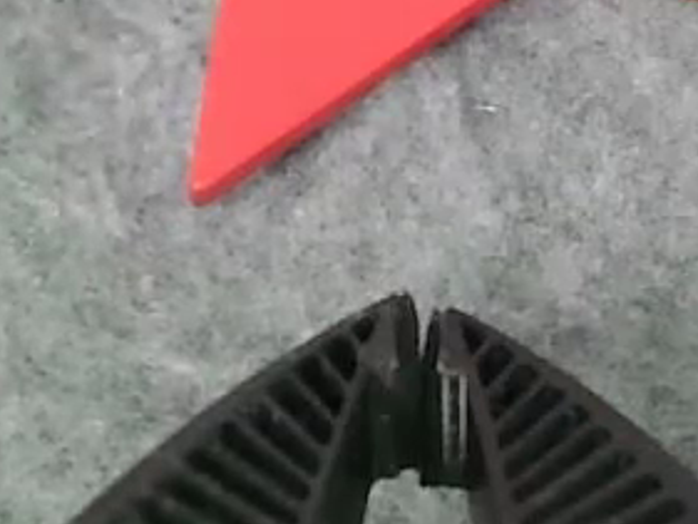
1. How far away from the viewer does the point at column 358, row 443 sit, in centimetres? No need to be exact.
12 centimetres
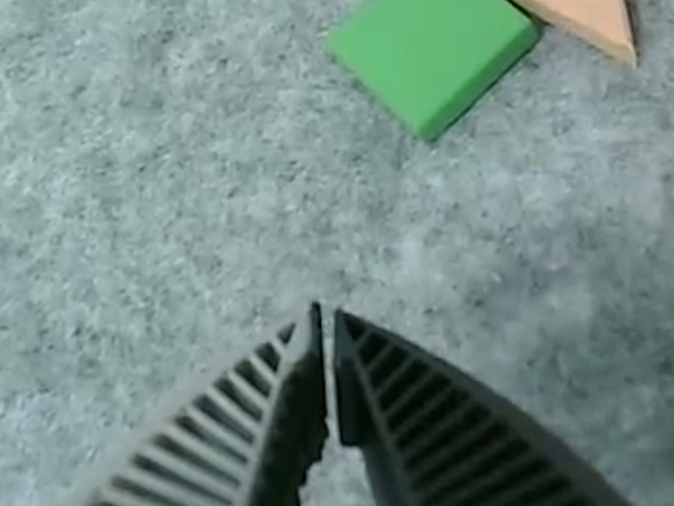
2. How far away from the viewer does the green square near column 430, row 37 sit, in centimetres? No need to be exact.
19 centimetres
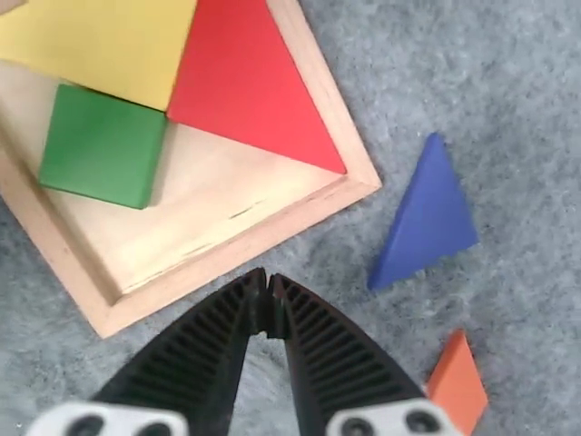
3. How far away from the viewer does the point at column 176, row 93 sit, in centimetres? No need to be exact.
14 centimetres
